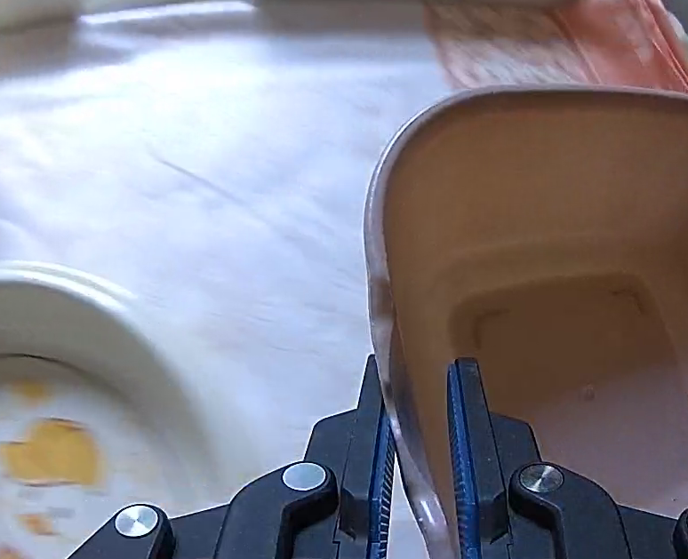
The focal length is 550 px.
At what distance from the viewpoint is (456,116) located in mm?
130

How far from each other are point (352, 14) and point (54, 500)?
0.307 metres

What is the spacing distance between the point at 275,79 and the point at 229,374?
0.535 ft

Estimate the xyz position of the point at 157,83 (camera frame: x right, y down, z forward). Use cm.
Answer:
(-10.5, -10.4, 27.5)

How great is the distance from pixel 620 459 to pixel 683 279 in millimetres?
71

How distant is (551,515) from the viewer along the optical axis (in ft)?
0.234

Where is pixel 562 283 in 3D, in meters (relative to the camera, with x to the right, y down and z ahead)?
(0.074, 0.002, 0.178)

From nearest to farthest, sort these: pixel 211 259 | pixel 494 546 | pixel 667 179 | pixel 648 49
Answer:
1. pixel 494 546
2. pixel 667 179
3. pixel 211 259
4. pixel 648 49

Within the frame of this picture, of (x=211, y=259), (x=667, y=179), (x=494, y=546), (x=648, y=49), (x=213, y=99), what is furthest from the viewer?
(x=648, y=49)

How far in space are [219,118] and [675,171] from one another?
214 mm

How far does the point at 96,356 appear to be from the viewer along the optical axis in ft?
0.595

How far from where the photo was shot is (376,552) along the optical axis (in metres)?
0.072

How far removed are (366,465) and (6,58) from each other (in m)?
0.321

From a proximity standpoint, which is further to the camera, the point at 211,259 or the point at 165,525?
the point at 211,259

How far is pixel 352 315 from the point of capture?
232mm

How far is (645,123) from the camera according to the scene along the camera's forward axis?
5.85 inches

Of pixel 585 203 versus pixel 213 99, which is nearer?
pixel 585 203

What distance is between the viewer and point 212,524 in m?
0.078

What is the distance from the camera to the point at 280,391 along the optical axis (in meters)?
0.214

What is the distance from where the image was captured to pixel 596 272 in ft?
0.592

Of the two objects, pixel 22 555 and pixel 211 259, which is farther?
pixel 211 259

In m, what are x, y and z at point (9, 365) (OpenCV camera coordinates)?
(-0.128, 0.035, 0.178)

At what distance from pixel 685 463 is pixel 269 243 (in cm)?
19.1
